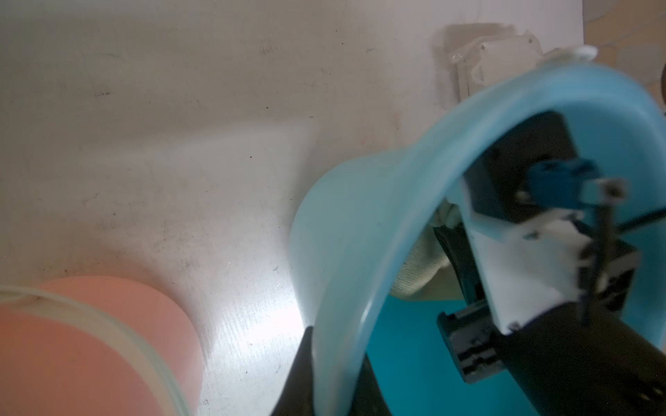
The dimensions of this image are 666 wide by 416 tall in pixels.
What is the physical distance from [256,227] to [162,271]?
90mm

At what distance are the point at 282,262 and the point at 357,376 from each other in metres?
0.192

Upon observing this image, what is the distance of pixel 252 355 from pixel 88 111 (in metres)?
0.255

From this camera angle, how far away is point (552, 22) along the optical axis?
33.7 cm

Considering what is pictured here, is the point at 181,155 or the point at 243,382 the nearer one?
the point at 181,155

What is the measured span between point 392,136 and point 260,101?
0.150 meters

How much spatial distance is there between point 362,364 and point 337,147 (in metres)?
0.214

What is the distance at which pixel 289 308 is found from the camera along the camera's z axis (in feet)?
0.833

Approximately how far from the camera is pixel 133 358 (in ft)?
0.357

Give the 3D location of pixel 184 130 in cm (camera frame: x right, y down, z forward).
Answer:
(-13.5, -6.5, 21.1)

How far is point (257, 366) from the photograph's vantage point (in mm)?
248

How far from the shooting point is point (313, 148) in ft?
0.813

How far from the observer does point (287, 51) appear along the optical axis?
233 millimetres

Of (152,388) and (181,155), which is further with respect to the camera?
(181,155)

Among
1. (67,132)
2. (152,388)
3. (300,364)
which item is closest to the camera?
(300,364)

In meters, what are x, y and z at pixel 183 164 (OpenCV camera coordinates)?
(-0.136, -0.037, 0.213)

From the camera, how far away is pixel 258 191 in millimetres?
234

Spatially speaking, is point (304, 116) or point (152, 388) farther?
point (304, 116)

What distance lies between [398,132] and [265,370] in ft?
0.956

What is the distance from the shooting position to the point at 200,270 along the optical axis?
224mm

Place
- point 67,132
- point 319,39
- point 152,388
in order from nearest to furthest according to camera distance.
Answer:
point 152,388 < point 67,132 < point 319,39

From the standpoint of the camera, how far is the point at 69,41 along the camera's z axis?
0.184 m

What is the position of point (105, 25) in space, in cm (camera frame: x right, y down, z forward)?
(-18.5, -14.0, 19.0)
